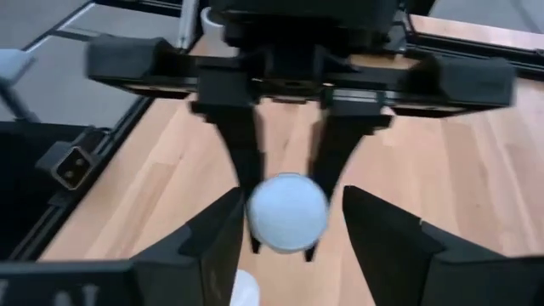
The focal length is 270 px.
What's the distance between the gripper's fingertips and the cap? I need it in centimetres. 1.7 cm
